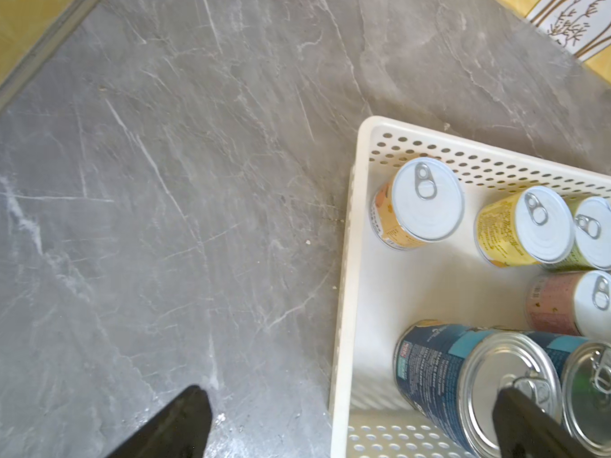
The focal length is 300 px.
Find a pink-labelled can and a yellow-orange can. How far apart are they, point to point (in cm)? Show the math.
Pink-labelled can: at (576, 302), depth ≈ 30.4 cm
Yellow-orange can: at (525, 226), depth ≈ 30.2 cm
Difference across the image ≈ 9.0 cm
Depth difference = 30.4 - 30.2 = 0.2 cm
Straight-line distance = √(difference across the image² + depth difference²) = √(9.0² + 0.2²) = 9.0 cm
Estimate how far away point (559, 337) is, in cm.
26.0
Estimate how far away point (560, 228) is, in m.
0.314
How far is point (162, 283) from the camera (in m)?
0.264
